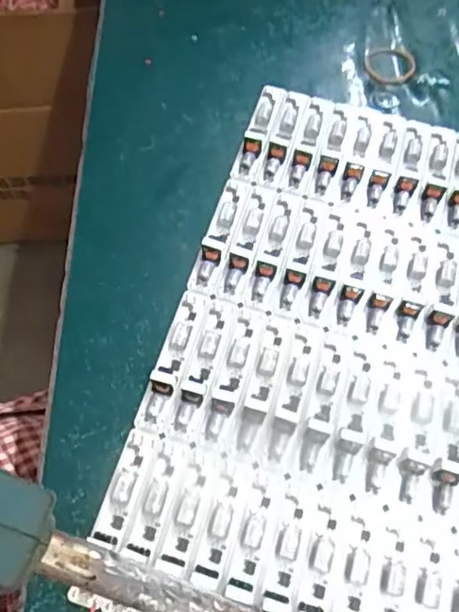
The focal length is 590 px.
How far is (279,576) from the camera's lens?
25.0 cm

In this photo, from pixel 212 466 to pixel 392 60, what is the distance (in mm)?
269

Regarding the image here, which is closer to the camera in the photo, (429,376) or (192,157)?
(429,376)

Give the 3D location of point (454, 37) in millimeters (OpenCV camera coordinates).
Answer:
(146, -175, 382)

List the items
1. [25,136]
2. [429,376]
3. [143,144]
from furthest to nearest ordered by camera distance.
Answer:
[25,136] → [143,144] → [429,376]

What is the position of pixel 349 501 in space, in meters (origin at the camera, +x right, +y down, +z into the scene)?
(0.053, 0.086, 0.261)

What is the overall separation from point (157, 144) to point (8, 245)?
2.774 ft

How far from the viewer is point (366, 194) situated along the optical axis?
12.89 inches

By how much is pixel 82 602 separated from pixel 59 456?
0.063 m

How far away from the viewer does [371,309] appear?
11.71 inches

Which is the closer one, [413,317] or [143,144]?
[413,317]

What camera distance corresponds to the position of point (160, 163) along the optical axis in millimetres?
338

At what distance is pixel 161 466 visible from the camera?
269 mm

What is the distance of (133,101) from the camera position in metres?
0.353

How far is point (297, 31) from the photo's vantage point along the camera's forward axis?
0.383 metres

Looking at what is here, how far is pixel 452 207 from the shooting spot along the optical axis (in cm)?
32.2

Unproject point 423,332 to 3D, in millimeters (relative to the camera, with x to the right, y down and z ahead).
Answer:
(96, 13, 293)

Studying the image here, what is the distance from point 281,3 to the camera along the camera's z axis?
39.6 cm

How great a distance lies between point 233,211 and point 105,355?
4.13 inches

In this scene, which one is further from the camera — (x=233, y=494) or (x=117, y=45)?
(x=117, y=45)

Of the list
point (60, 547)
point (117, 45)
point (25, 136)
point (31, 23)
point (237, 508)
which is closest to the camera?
point (60, 547)

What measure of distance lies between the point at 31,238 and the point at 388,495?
3.148ft

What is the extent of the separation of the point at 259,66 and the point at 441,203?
146 millimetres
